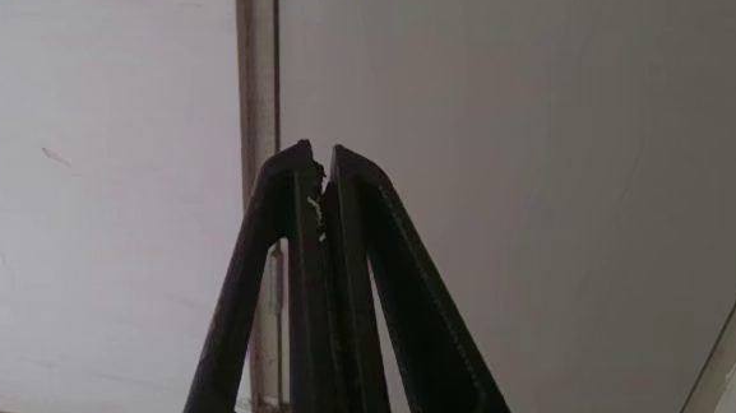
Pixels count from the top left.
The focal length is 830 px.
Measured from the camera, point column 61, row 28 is 79 centimetres away.
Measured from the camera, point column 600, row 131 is 82 centimetres away.
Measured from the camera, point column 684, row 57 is 77 centimetres away.
